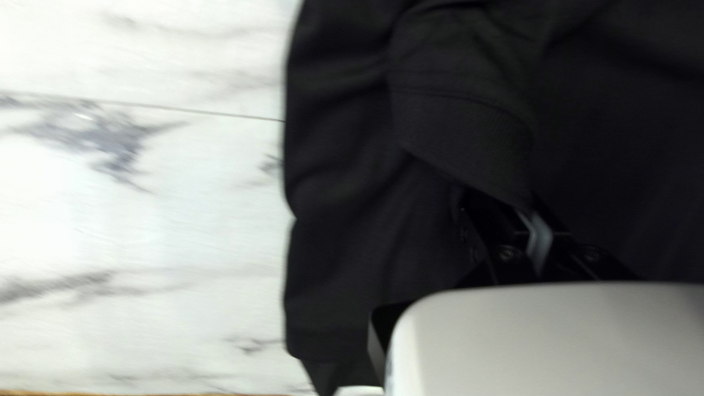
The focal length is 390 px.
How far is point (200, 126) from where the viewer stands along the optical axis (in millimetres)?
210

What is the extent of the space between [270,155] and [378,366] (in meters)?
0.15

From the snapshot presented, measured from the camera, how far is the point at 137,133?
210 millimetres

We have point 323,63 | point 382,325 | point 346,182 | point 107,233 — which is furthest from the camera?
point 107,233

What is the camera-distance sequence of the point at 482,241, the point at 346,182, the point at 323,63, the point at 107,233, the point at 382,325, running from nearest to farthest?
1. the point at 382,325
2. the point at 482,241
3. the point at 323,63
4. the point at 346,182
5. the point at 107,233

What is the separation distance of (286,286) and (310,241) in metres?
0.04

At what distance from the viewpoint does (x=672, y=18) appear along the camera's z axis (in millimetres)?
188

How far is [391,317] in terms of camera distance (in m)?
0.10

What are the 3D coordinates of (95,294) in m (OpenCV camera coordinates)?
(-0.175, 0.067, 0.275)

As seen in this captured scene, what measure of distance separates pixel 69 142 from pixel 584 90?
0.925 feet

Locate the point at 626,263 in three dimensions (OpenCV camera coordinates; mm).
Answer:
(207, 45, 280)

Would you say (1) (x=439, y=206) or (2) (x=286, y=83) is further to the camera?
(1) (x=439, y=206)

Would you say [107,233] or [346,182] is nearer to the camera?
[346,182]

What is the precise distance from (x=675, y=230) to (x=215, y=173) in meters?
0.31

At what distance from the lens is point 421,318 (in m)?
0.07

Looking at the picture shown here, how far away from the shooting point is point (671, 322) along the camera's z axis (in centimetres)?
7.1

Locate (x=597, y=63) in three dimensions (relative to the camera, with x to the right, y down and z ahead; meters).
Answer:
(0.135, -0.072, 0.203)

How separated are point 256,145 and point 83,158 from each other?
97 mm

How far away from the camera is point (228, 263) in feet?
0.87

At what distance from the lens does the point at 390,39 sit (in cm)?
18.1

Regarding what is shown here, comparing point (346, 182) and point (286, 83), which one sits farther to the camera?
point (346, 182)

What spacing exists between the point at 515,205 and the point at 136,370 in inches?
13.17

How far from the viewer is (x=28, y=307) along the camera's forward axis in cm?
27.8
